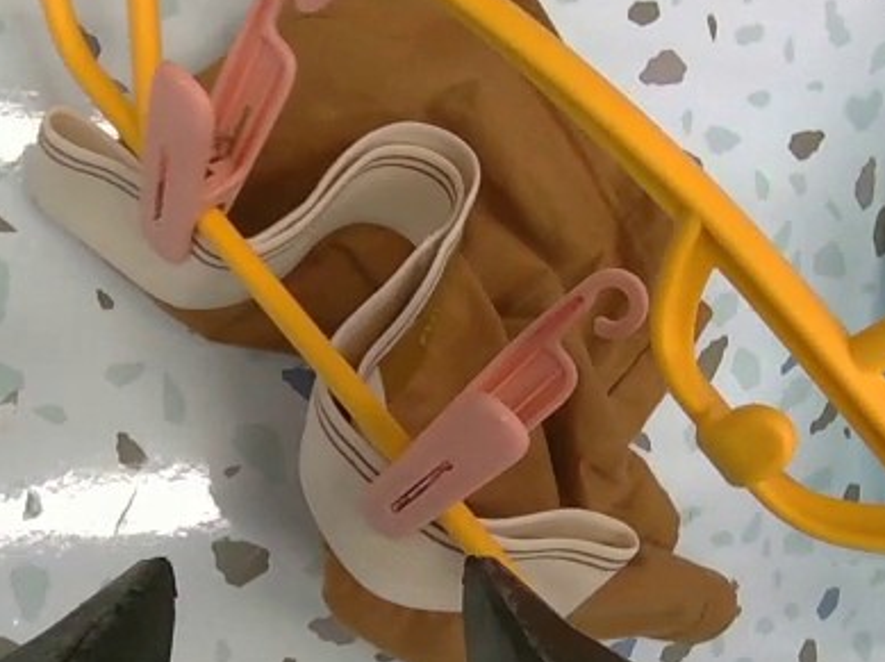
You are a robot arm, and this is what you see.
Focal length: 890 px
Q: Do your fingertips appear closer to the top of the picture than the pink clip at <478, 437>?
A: No
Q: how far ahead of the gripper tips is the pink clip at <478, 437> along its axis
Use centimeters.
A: Roughly 3.3 centimeters
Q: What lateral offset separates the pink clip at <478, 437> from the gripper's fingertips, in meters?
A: 0.030 meters right
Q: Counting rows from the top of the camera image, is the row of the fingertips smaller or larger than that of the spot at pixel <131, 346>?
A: Larger
